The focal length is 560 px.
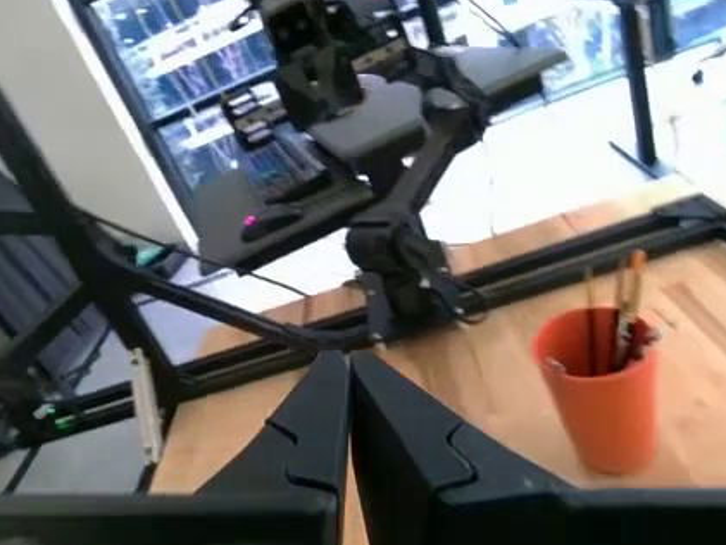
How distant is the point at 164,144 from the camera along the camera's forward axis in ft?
12.031

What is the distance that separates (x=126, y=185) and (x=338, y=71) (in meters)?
3.453

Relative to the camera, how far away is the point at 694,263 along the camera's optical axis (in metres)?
0.672

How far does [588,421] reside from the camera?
0.440 m

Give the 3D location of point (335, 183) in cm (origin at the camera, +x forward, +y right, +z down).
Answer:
(110.6, -5.7, -17.5)

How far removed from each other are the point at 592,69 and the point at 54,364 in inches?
140.39

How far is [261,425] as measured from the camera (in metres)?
0.683

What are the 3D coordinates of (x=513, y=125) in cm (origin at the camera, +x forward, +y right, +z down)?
(360.8, 92.2, -92.1)

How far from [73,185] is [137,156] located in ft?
1.561

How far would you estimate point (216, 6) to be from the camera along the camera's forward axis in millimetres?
3337

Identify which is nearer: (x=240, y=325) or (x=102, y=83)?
(x=240, y=325)

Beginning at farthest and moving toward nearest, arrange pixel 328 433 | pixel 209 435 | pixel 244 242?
pixel 244 242
pixel 209 435
pixel 328 433

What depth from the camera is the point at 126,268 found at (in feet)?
2.222

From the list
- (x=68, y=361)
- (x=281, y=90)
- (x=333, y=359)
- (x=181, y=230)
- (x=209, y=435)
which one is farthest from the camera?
(x=181, y=230)

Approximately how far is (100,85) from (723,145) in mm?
3309

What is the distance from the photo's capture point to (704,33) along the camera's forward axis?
3.340 m

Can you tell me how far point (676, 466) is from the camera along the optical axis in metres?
0.470

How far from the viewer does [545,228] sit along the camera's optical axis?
2.760 feet

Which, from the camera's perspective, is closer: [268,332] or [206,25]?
[268,332]

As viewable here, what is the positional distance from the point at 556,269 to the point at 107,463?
6.596 ft

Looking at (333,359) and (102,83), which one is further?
(102,83)

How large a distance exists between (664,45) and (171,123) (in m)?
3.053

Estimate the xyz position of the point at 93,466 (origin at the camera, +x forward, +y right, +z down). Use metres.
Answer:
(2.117, -1.074, 0.776)
